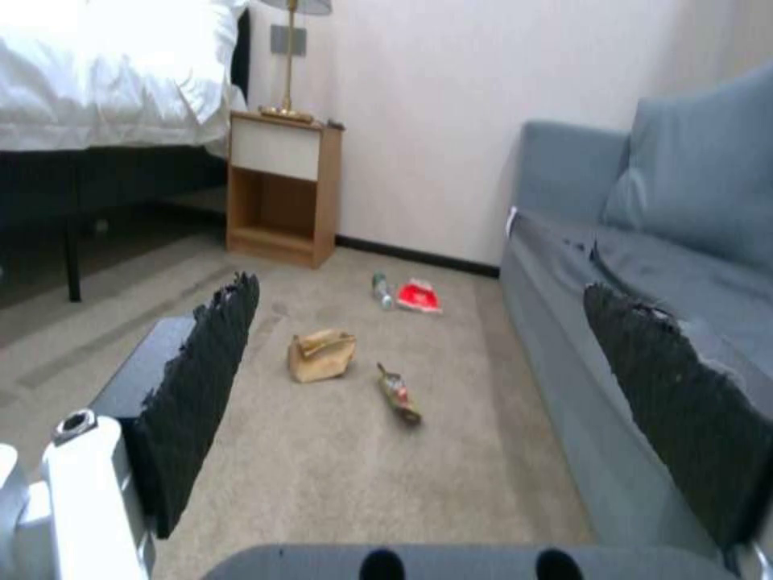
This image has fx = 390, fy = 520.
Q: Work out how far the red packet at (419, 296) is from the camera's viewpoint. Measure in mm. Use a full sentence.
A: The red packet at (419, 296) is at a depth of 1430 mm.
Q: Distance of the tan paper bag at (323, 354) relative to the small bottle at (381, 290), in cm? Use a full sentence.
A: The real-world distance between the small bottle at (381, 290) and the tan paper bag at (323, 354) is approximately 49.3 cm.
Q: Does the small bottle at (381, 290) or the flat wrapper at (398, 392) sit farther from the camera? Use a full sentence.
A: In this photo, of the small bottle at (381, 290) and the flat wrapper at (398, 392), the more distant one is the small bottle.
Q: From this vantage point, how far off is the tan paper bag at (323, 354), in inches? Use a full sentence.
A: The estimated depth of the tan paper bag at (323, 354) from the camera is 38.0 in.
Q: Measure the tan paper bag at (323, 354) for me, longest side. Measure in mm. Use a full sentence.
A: In real life, the tan paper bag at (323, 354) is about 169 mm long.
